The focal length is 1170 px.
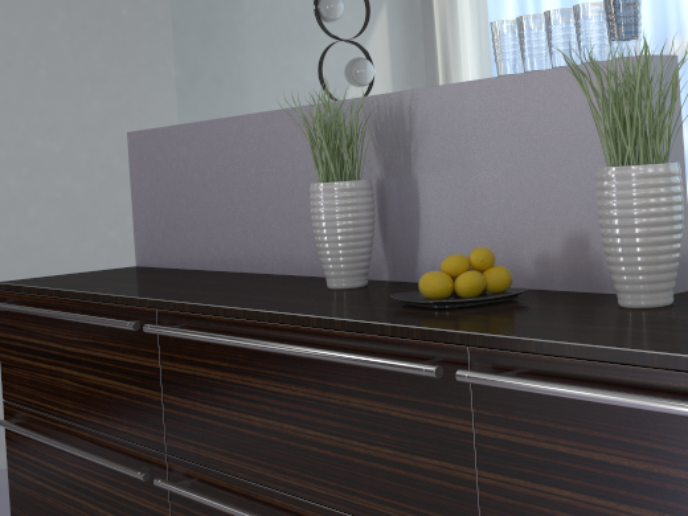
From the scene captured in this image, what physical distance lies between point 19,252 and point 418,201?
2.72m

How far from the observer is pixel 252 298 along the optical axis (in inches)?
104

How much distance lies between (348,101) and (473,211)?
0.51 meters

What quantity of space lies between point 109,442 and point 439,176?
3.72 ft

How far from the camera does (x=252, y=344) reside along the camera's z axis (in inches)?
92.1

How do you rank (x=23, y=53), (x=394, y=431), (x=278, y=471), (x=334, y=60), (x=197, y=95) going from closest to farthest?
1. (x=394, y=431)
2. (x=278, y=471)
3. (x=23, y=53)
4. (x=197, y=95)
5. (x=334, y=60)

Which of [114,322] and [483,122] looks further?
[114,322]

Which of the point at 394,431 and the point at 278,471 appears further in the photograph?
the point at 278,471

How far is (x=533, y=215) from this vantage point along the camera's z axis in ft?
7.86

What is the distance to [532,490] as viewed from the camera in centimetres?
180

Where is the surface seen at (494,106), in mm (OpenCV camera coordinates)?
(318, -320, 2457)

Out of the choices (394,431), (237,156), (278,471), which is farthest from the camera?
(237,156)

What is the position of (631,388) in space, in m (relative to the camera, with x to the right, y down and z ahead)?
(0.39, 0.18, 1.61)

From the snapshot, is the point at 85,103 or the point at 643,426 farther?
the point at 85,103

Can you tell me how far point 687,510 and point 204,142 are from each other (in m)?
2.22

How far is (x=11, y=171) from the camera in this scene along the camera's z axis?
4.92 m

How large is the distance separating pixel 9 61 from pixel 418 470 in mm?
3457

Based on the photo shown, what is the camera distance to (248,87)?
6.56 meters

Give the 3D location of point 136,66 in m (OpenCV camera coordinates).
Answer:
(-0.92, -0.85, 5.23)

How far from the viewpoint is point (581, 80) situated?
209 cm

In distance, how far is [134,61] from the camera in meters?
5.22

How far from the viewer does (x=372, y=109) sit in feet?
9.20

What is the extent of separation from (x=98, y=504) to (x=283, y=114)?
1133 millimetres
